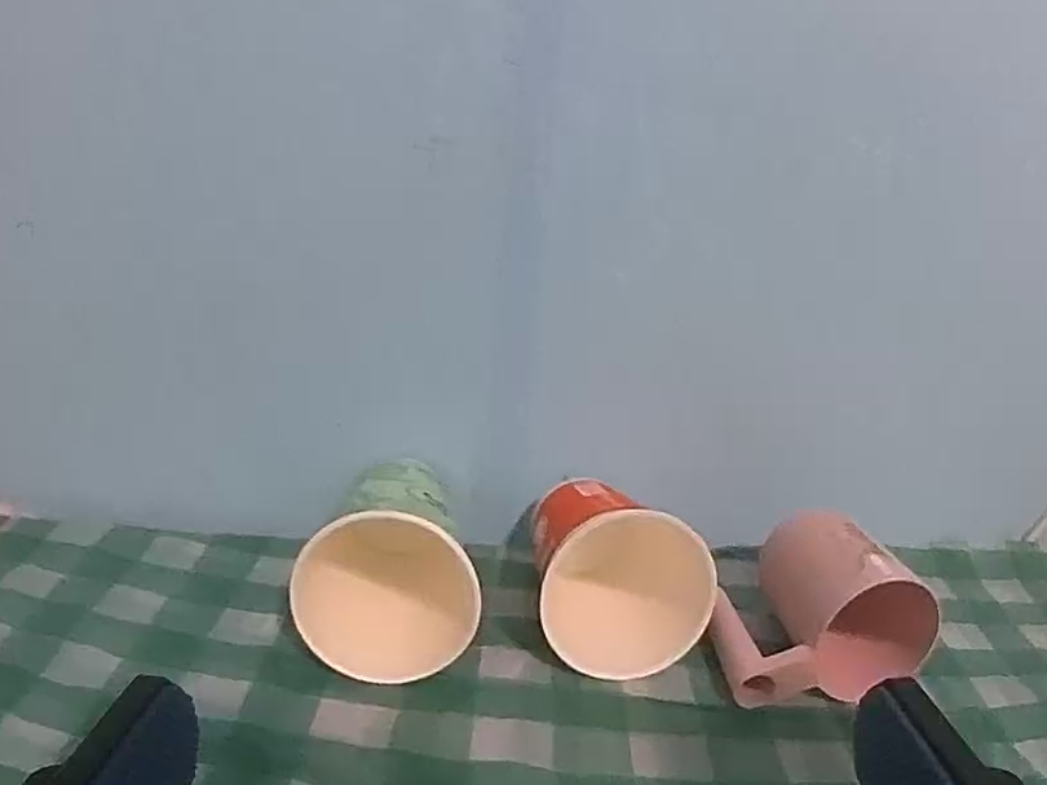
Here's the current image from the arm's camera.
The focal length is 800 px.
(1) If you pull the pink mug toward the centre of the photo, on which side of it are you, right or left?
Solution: left
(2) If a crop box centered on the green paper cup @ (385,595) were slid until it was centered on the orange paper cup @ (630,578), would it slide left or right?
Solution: right
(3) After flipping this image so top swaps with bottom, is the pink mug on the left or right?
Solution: right
